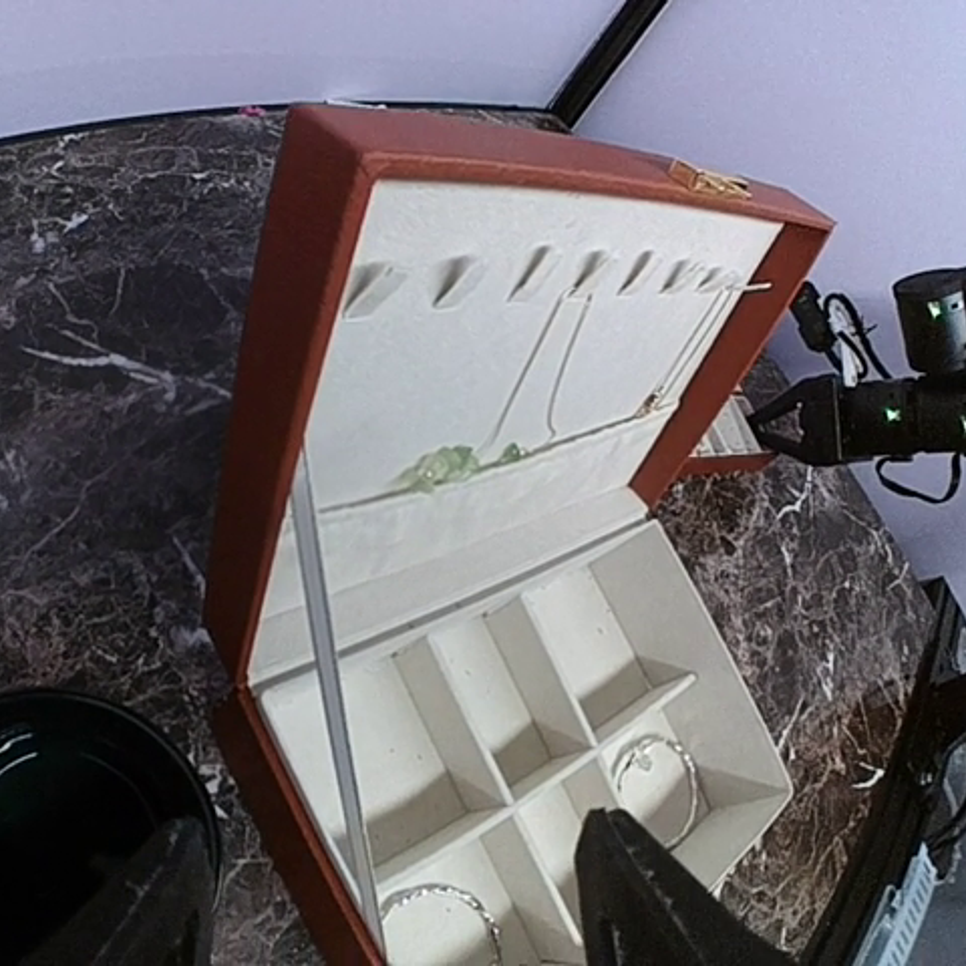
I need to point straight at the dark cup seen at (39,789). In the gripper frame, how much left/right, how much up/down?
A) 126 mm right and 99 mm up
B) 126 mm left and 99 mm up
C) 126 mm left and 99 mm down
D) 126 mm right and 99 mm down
C) 126 mm left and 99 mm down
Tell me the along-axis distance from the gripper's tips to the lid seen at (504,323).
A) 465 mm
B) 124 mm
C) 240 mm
B) 124 mm
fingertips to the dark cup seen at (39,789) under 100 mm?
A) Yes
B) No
B) No
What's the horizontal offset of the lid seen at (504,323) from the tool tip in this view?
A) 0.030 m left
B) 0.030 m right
B) 0.030 m right
